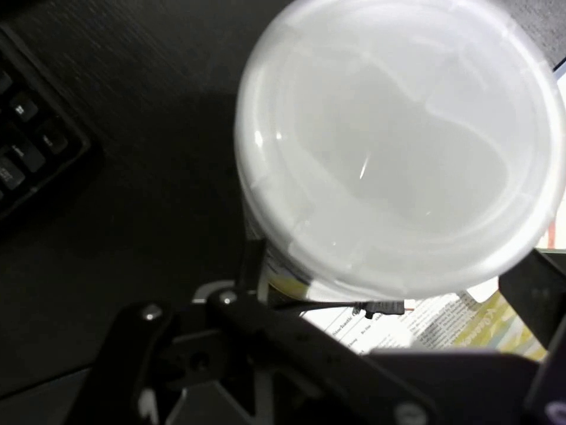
(1) Who's farther from the camera here, the point at [136, 87] or the point at [376, 97]?
Solution: the point at [136, 87]
(2) Give the depth of the point at [61, 67] relative to the camera. No need to be exact.
Solution: 33cm
(3) Give me the range from the camera to the point at [290, 375]. No need to be exact.
Solution: 9cm
(4) please estimate depth for the point at [558, 290]
No need to be exact.
Solution: 12cm
(5) So how far is the point at [61, 67] from the point at [136, 87]? No need to be exact.
Solution: 6cm
